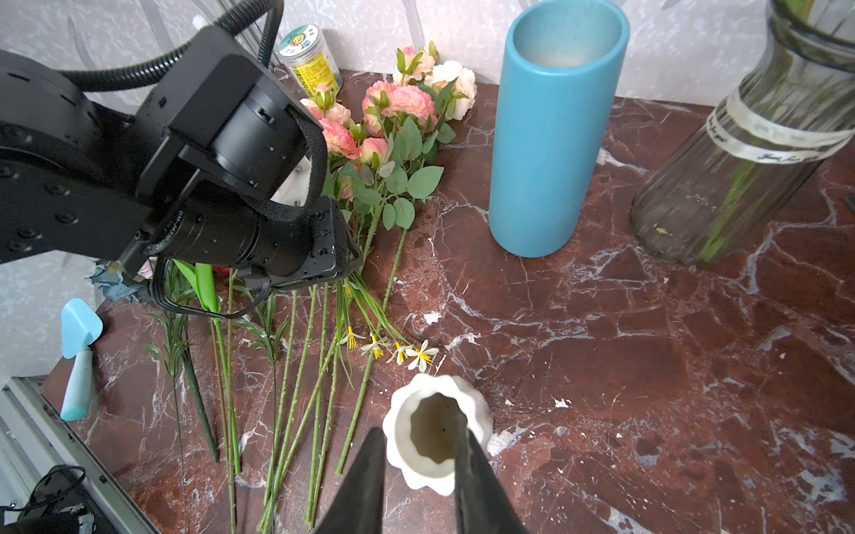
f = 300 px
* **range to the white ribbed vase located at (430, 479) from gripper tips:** 7 cm
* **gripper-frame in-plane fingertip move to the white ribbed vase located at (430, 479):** right 1 cm / down 6 cm
